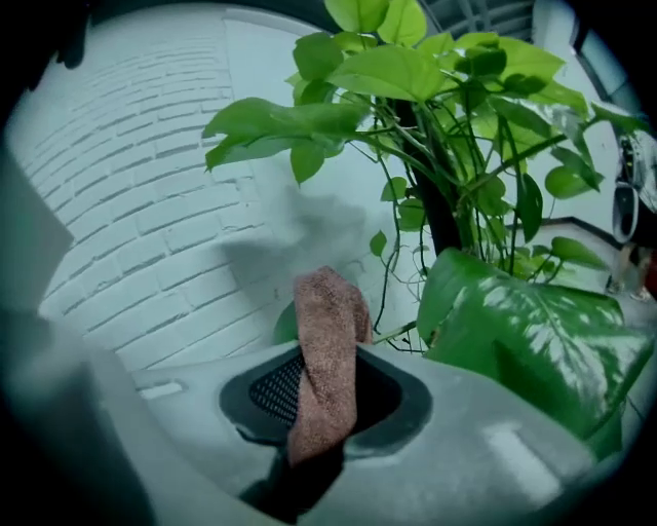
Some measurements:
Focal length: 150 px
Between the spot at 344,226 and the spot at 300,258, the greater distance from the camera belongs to the spot at 344,226.
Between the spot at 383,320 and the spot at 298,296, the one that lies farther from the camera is the spot at 383,320.
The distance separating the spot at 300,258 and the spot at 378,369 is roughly 15 in.
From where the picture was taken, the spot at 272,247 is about 15 in away.
